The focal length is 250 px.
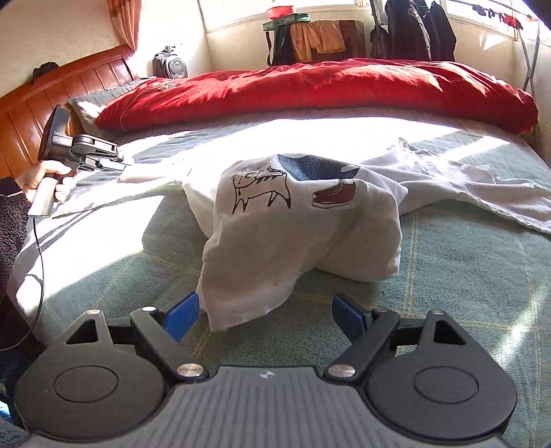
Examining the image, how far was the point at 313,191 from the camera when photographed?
0.173m

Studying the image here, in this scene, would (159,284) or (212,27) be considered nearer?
(159,284)

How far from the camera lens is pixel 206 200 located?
0.286 m

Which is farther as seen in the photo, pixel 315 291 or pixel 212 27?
pixel 212 27

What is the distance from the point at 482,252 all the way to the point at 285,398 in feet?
0.937

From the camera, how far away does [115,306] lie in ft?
0.824

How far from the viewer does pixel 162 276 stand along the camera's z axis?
27.4cm

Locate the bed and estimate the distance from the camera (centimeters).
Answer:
(465,276), 19.7 centimeters

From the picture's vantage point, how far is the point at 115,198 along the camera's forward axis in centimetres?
46.6

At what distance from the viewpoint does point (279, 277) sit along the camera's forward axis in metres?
0.191

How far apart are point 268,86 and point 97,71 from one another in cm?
125.0

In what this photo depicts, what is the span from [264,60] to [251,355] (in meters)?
2.599

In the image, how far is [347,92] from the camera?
1.972ft

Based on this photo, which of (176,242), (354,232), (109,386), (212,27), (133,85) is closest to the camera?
(109,386)

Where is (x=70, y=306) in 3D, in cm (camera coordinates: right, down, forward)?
(-26.4, 9.3, 26.1)

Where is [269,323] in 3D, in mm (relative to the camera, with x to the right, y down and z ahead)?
(3, 73, 209)

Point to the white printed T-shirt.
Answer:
(303, 221)

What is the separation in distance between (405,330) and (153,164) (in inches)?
24.99

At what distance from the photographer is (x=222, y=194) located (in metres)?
0.198
